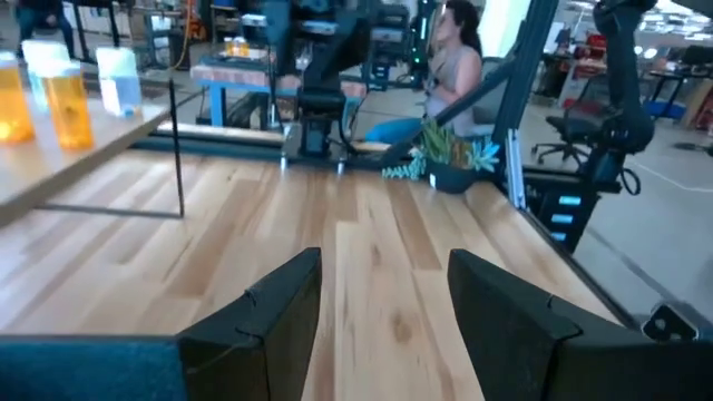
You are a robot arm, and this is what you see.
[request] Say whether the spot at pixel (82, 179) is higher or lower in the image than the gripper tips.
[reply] Higher
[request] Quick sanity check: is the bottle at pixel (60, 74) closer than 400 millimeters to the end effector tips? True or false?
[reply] True
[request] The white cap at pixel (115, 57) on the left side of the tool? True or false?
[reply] True
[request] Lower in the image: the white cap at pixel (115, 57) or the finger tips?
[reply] The finger tips
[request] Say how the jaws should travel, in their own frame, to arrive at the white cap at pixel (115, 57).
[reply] Left 248 millimeters, up 71 millimeters, forward 277 millimeters
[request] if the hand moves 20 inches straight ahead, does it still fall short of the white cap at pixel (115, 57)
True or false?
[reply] False
